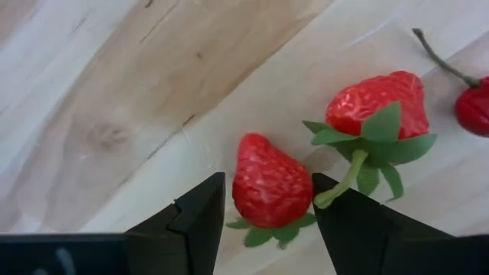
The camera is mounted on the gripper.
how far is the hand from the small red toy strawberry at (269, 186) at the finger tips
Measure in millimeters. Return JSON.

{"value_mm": 23}

